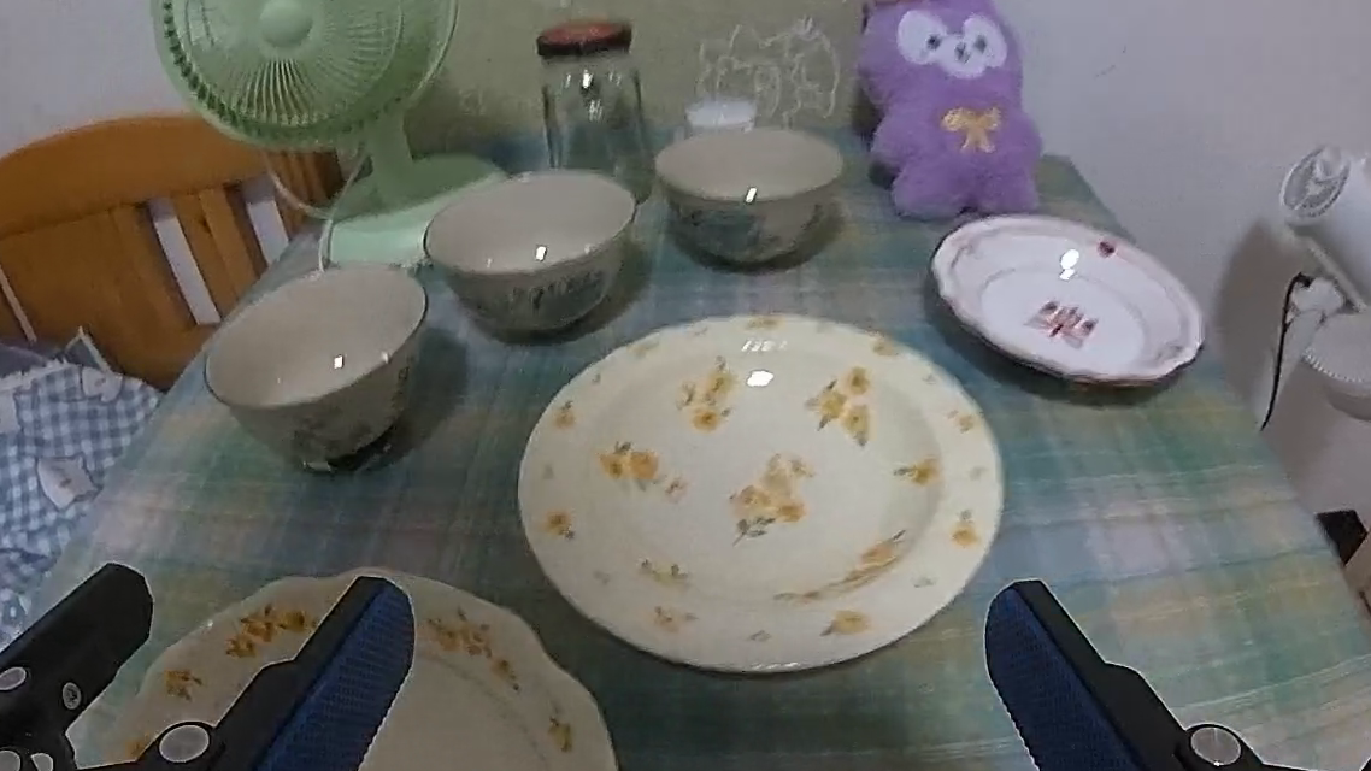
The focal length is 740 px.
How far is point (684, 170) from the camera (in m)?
0.492
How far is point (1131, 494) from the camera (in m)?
0.320
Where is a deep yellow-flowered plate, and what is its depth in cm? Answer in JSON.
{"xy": [747, 492], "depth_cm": 33.5}
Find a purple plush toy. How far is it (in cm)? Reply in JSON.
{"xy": [941, 68], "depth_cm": 50.1}
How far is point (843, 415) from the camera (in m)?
0.360
